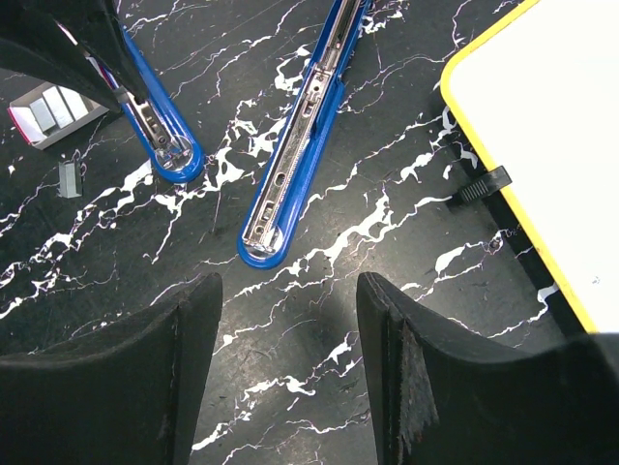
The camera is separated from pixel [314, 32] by 302 mm.
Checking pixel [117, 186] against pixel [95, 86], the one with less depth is pixel [95, 86].
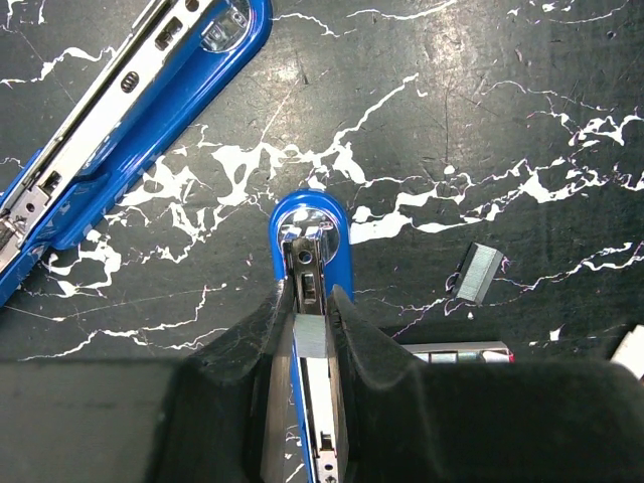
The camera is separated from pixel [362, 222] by 184 mm.
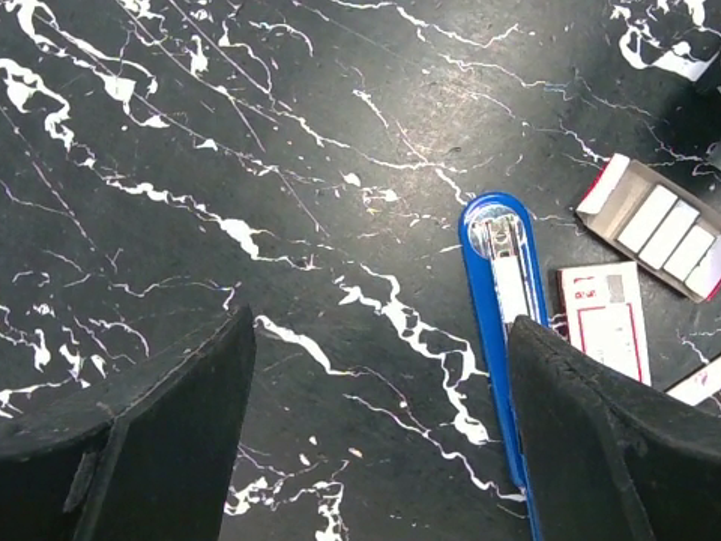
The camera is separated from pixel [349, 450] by 322 mm.
